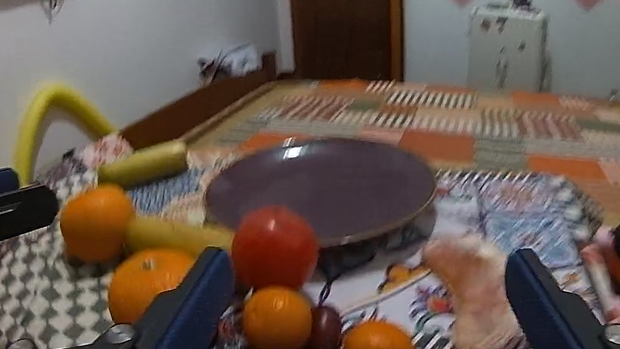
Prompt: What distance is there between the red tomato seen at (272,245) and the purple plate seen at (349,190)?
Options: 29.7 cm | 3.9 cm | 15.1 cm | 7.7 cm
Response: 15.1 cm

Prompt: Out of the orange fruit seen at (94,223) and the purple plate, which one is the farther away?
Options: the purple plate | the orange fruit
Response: the purple plate

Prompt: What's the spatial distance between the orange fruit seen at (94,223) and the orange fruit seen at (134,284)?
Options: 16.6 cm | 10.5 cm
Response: 10.5 cm

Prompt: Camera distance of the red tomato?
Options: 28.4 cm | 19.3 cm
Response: 19.3 cm

